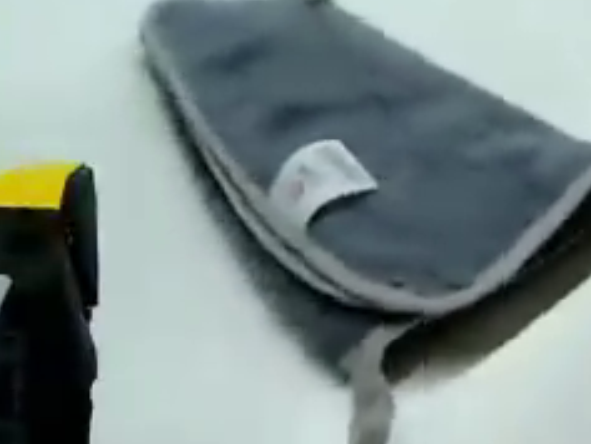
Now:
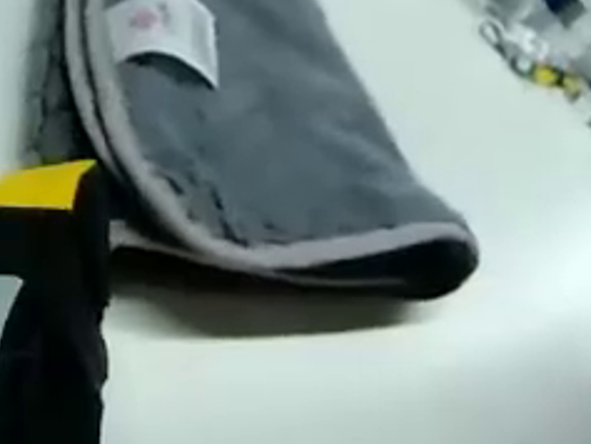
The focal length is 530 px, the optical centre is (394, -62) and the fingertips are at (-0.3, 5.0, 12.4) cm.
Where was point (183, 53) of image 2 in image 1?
[340, 189]
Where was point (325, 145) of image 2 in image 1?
[482, 164]
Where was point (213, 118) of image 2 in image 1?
[392, 212]
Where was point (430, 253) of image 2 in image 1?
out of view
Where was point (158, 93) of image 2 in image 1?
[344, 227]
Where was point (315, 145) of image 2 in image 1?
[476, 170]
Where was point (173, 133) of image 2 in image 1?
[374, 246]
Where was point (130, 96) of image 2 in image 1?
[330, 245]
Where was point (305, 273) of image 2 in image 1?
[519, 273]
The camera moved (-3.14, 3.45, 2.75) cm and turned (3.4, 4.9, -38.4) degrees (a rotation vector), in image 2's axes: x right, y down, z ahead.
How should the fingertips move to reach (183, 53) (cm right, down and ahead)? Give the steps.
Match in image 1: (340, 189)
Lens distortion: too large to triangulate
Estimated depth ≈ 16.3 cm
Right of the camera ≈ -7.0 cm
Down from the camera ≈ 3.8 cm
Offset = (right, down, depth) − fingertips = (-7.0, 3.8, 16.3) − (-0.3, 5.0, 12.4) = (-6.7, -1.2, 3.9) cm
Between the fingers? no
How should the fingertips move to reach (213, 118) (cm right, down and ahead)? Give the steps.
Match in image 1: (392, 212)
Lens distortion: too large to triangulate
Estimated depth ≈ 16.1 cm
Right of the camera ≈ -6.0 cm
Down from the camera ≈ 5.9 cm
Offset = (right, down, depth) − fingertips = (-6.0, 5.9, 16.1) − (-0.3, 5.0, 12.4) = (-5.7, 0.9, 3.7) cm
Between the fingers? no
